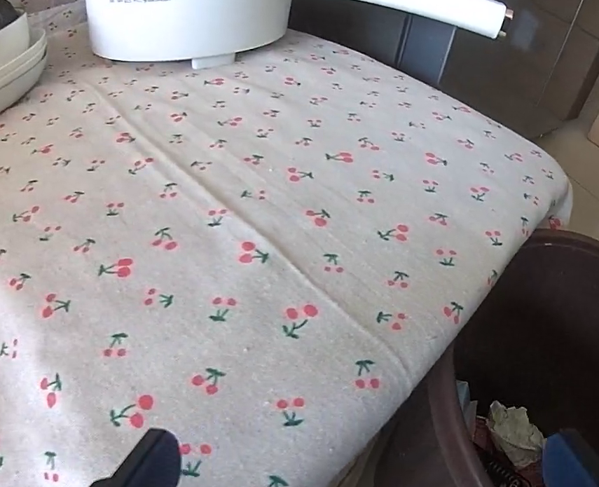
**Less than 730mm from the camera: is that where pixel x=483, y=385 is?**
Yes

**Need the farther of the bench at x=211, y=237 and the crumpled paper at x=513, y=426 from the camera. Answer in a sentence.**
Between the bench at x=211, y=237 and the crumpled paper at x=513, y=426, the one lying at greater depth is the crumpled paper.

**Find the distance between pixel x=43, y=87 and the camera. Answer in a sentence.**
The distance between the lens and pixel x=43, y=87 is 346mm.

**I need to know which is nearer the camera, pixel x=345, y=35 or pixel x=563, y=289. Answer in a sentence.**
In this photo, of pixel x=345, y=35 and pixel x=563, y=289, the one closer to the camera is pixel x=563, y=289.

